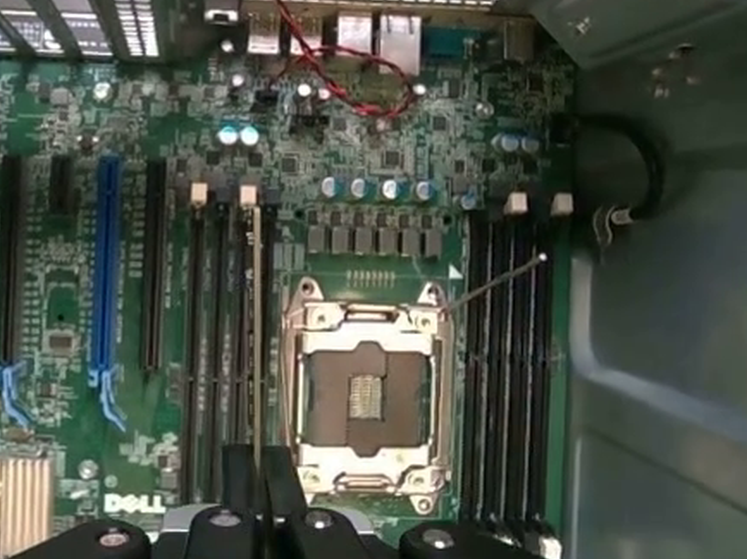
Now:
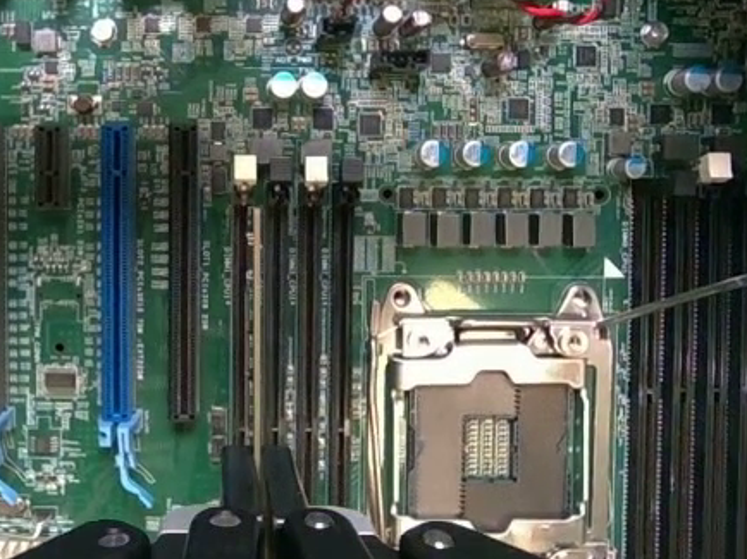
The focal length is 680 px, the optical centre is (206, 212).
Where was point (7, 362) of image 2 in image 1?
[22, 327]
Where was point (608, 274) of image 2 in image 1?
[452, 275]
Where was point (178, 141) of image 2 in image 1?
[153, 172]
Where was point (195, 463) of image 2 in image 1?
[157, 405]
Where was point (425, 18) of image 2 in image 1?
[327, 94]
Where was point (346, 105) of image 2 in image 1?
[272, 151]
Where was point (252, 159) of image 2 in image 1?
[204, 186]
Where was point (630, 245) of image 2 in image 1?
[467, 255]
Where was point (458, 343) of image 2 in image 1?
[346, 321]
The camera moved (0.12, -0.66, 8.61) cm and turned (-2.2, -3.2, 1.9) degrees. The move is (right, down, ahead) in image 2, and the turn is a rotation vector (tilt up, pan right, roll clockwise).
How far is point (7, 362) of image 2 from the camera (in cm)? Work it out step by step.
Match in image 1: (22, 327)
Lens distortion: small
Corrected for the turn = (22, 327) rotated by (2.2, 3.2, -1.9) degrees = (67, 304)
Shift in x = 67 − 7 = 60 px
Pixels from centre = 67 − 206 = -139 px
Depth = (focal length × move right − pixels from centre × move ahead) ÷ shift = (680 × 0.12 − (-139) × 8.61) ÷ 60 = (81.6 − (-1196.79)) ÷ 60 = 1278.39 ÷ 60 = 21.3 cm
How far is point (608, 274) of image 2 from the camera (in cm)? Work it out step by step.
Match in image 1: (452, 275)
Lens distortion: small
Corrected for the turn = (452, 275) rotated by (2.2, 3.2, -1.9) degrees = (497, 241)
Shift in x = 497 − 608 = -111 px
Pixels from centre = 497 − 206 = 291 px
Depth = (focal length × move right − pixels from centre × move ahead) ÷ shift = (680 × 0.12 − 291 × 8.61) ÷ (-111) = (81.6 − 2505.51) ÷ (-111) = -2423.91 ÷ (-111) = 21.8 cm
